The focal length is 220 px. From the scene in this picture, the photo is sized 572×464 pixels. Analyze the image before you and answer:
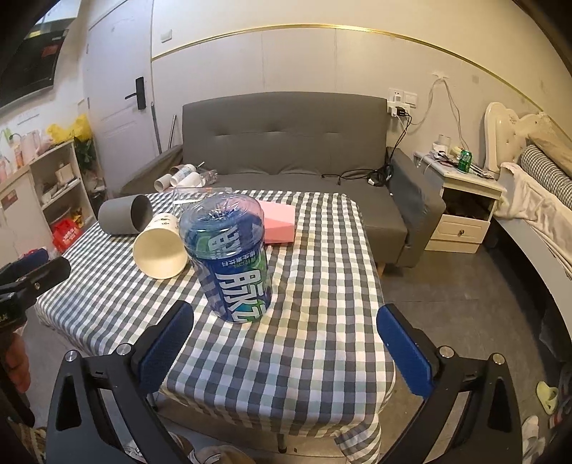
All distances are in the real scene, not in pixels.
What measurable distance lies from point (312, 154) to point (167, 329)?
110.9cm

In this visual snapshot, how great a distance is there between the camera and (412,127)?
38.81 inches

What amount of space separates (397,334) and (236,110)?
1.241 meters

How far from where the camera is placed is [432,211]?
0.613m

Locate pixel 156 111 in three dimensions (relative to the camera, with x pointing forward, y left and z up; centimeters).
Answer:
(113.7, 89.5, 89.0)

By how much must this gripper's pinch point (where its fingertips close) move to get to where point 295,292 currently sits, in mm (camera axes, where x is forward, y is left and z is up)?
(108, -9, -21)

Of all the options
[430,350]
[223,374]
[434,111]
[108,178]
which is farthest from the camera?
[108,178]

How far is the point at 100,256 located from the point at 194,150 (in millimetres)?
1049

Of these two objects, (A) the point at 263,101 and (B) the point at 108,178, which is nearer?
(A) the point at 263,101

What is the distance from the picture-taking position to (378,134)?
3.153ft

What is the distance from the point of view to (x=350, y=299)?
22.4cm

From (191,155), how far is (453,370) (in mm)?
1393

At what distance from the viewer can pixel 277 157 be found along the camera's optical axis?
3.608ft

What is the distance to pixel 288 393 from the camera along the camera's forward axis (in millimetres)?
147

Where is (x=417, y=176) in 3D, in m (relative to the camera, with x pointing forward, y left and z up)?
(0.747, -0.528, 0.256)

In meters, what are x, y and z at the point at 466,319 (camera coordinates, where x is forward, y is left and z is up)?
(0.675, -0.784, -0.344)

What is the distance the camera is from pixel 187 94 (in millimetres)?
1059

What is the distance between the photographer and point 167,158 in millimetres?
1080

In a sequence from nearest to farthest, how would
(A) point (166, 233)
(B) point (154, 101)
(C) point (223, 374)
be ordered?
(C) point (223, 374) < (A) point (166, 233) < (B) point (154, 101)

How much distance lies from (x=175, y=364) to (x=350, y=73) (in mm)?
1314

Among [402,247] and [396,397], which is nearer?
[396,397]

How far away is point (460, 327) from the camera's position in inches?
25.68

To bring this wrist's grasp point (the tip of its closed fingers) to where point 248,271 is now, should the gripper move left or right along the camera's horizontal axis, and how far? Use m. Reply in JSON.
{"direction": "left", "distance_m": 0.030}

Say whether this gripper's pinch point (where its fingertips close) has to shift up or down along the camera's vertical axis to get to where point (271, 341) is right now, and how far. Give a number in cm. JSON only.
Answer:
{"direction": "down", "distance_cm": 5.7}

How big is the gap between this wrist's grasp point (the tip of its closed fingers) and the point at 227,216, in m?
0.079

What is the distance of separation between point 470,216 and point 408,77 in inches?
33.68

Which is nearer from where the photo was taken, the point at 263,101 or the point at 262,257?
the point at 262,257
